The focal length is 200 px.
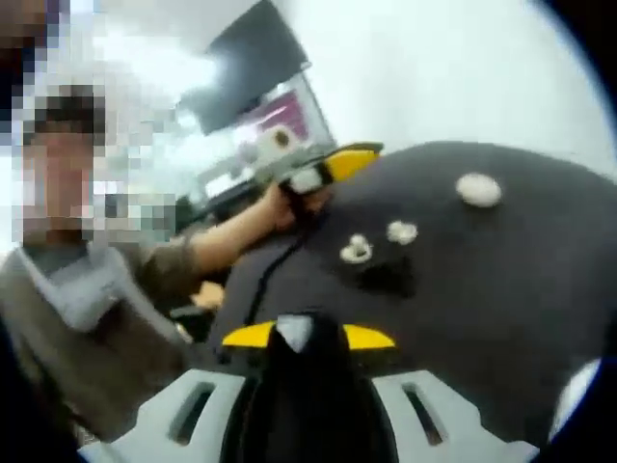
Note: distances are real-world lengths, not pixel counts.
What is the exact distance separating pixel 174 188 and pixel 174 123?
888mm

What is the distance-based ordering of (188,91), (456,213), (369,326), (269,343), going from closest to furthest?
(269,343), (369,326), (456,213), (188,91)

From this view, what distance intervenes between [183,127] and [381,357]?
293.0cm

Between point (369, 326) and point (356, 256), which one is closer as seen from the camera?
point (369, 326)

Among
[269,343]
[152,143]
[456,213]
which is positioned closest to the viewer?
[269,343]

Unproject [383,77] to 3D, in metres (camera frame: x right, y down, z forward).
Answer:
(0.347, -0.715, 0.700)

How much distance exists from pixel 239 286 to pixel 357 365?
19.8 centimetres

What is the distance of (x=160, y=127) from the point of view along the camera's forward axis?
6.523ft

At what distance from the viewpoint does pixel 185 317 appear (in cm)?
47.3

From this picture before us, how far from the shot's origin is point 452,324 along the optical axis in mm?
93

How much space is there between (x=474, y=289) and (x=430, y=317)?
0.133 feet

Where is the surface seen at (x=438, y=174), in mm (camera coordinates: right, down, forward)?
(242, -108, 315)

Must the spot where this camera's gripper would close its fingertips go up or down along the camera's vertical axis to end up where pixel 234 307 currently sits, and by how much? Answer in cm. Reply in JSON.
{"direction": "down", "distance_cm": 2.5}

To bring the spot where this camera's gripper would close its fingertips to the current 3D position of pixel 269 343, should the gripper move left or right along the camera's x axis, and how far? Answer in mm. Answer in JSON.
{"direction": "left", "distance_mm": 30}

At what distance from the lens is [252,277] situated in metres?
0.246

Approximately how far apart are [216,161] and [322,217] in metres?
2.367

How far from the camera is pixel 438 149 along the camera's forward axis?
1.578 ft

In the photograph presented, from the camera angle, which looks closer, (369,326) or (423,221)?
(369,326)

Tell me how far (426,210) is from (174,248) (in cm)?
42.6

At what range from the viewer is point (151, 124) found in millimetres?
1941

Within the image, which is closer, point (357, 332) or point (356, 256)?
point (357, 332)

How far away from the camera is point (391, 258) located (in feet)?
0.582

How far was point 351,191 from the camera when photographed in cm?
40.8

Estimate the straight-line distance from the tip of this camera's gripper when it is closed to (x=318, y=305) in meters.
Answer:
0.034

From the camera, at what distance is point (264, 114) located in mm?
693

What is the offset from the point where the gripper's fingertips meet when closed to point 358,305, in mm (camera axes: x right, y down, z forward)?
(26, 0, 17)

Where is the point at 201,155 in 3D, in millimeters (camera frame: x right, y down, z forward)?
(-1330, -955, 2189)
